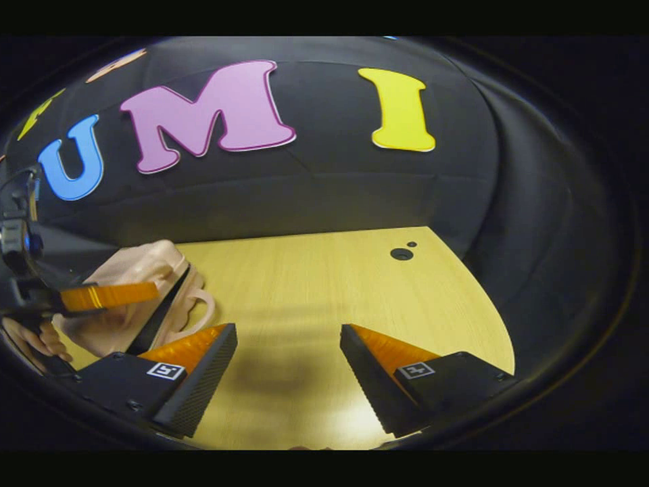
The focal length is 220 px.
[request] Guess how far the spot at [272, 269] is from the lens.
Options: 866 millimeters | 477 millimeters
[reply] 477 millimeters
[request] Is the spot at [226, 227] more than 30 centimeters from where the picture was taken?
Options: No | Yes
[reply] Yes
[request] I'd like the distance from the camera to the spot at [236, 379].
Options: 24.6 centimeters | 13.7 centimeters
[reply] 24.6 centimeters
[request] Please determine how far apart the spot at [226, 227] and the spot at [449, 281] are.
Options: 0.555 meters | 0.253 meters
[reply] 0.555 meters
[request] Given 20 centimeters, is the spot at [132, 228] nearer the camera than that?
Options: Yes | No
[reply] No
